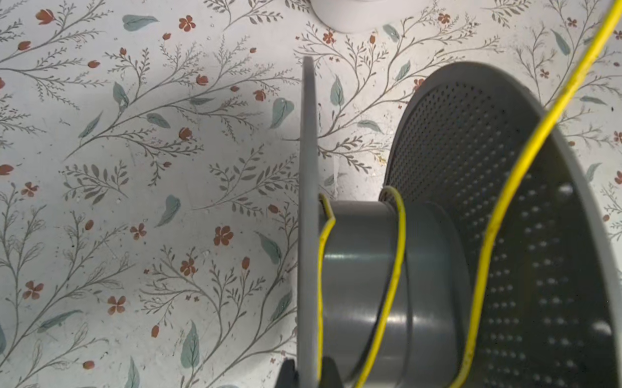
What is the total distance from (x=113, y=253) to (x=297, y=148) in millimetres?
175

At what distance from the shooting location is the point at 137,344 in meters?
0.259

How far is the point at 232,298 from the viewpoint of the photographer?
277 millimetres

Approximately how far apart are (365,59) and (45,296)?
34.3 centimetres

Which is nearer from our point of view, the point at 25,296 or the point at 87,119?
the point at 25,296

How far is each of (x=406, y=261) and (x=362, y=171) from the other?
187 mm

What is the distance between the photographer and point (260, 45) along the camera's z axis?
0.335 m

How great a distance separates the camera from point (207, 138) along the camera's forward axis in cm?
30.4

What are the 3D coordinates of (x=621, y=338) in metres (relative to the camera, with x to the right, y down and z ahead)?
(0.067, 0.029, 0.074)

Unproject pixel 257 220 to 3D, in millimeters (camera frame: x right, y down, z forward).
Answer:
(-47, 22, 295)

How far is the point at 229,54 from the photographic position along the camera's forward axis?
0.327 meters

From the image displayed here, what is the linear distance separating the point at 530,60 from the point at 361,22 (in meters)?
0.205

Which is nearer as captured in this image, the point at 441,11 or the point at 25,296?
the point at 25,296

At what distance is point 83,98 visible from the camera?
0.296 m

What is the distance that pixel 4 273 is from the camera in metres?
0.256

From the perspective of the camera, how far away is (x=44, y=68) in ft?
0.971

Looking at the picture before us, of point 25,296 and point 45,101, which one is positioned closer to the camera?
point 25,296

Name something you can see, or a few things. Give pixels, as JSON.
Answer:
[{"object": "wire", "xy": [554, 114]}, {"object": "grey spool", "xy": [356, 281]}]
